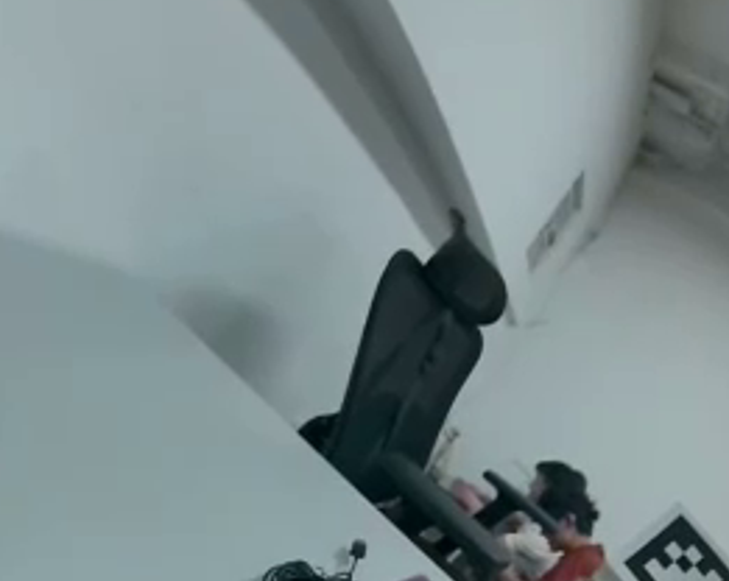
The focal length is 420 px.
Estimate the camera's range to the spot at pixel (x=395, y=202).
142.4 cm
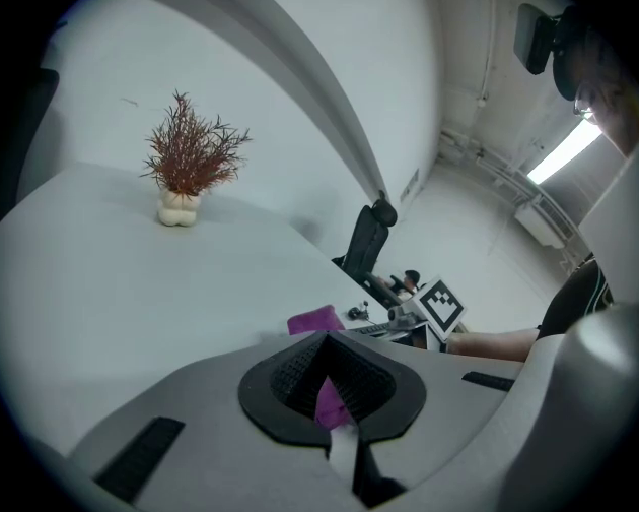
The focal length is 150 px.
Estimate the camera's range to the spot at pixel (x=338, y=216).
146.1 cm
